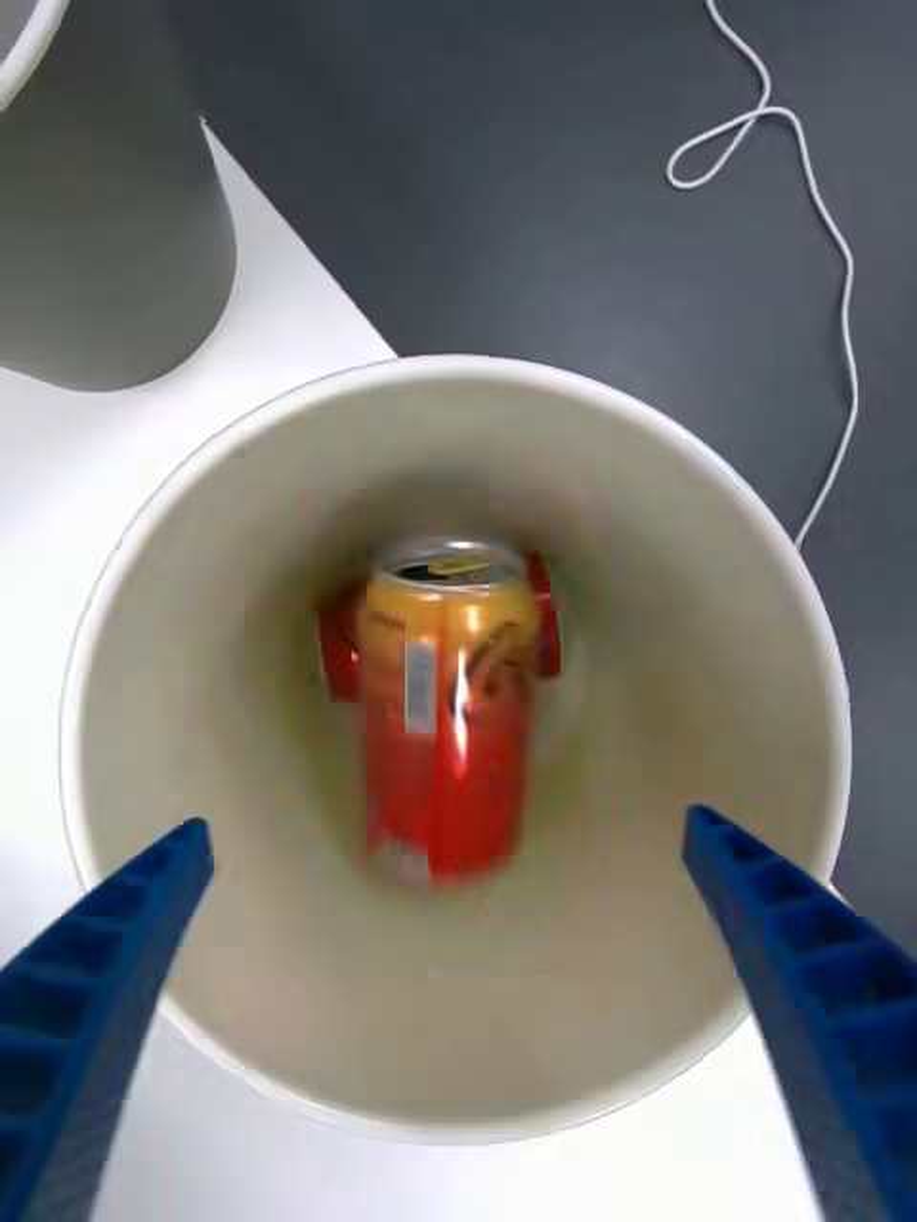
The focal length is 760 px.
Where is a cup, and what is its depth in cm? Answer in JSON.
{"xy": [688, 638], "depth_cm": 26.9}
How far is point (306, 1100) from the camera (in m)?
0.189
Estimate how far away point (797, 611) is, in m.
0.192
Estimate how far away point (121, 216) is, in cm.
26.6
